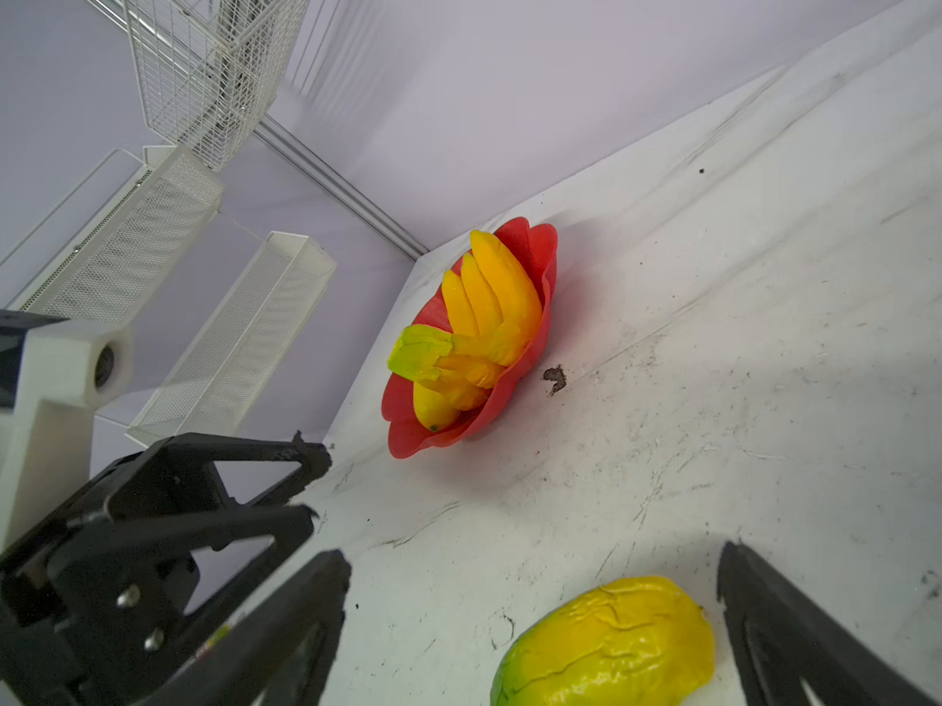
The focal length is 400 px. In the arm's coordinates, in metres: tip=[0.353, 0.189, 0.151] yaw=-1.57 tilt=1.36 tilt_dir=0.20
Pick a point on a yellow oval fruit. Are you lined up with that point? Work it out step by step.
Yellow oval fruit: pixel (623, 648)
Going straight down, the gripper lands at: (710, 642)
Gap right in the picture ≈ -0.029 m
Gap up in the picture ≈ 0.000 m
Picture right, in the arm's axes = (cos(yaw), sin(yaw)) = (cos(-1.57), sin(-1.57)) = (0.001, -1.000)
Picture up, in the arm's axes = (-sin(yaw), cos(yaw)) = (1.000, 0.001)
Move = gap right × picture right + gap up × picture up = -0.029 × (0.001, -1.000) + 0.000 × (1.000, 0.001) = (0.000, 0.029) m
Target = tip + move = (0.353, 0.189) + (0.000, 0.029) = (0.353, 0.218) m
Distance to move = √(0.000² + 0.029²) = 0.029 m
Lined up (within 0.02 m)? 0.029 ≥ 0.02, so no
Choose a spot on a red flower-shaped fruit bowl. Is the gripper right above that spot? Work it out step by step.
Red flower-shaped fruit bowl: pixel (533, 243)
Going straight down, the gripper lands at: (710, 642)
Gap right in the picture ≈ -0.064 m
Gap up in the picture ≈ 0.314 m
Picture right, in the arm's axes = (cos(yaw), sin(yaw)) = (cos(-1.57), sin(-1.57)) = (0.001, -1.000)
Picture up, in the arm's axes = (-sin(yaw), cos(yaw)) = (1.000, 0.001)
Move = gap right × picture right + gap up × picture up = -0.064 × (0.001, -1.000) + 0.314 × (1.000, 0.001) = (0.314, 0.064) m
Target = tip + move = (0.353, 0.189) + (0.314, 0.064) = (0.667, 0.253) m
Distance to move = √(0.314² + 0.064²) = 0.320 m
Lined up (within 0.02 m)? 0.320 ≥ 0.02, so no
